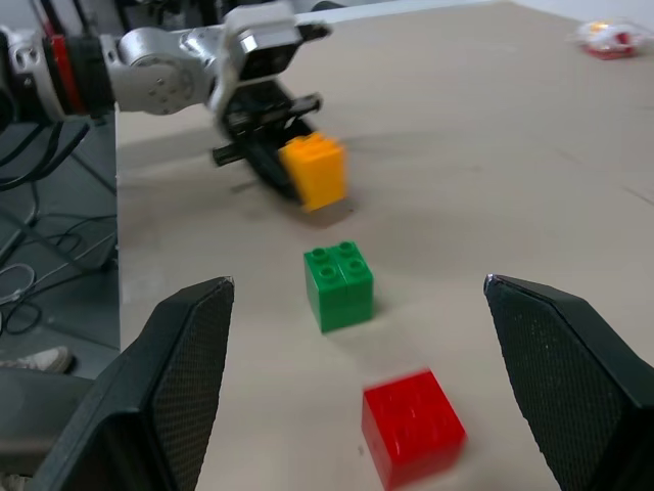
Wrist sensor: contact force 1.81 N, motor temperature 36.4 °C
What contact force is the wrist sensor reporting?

1.81 N

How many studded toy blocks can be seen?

There are three studded toy blocks.

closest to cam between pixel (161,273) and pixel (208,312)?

pixel (208,312)

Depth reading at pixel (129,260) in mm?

279

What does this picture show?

A gripper's two dark fingers point at a table with red and green toy blocks, while another robot arm has an orange-yellow block at its gripper.

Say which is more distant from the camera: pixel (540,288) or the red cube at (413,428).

red cube at (413,428)

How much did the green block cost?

I can't tell the green block's price from a photo.

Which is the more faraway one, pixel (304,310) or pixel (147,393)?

pixel (304,310)

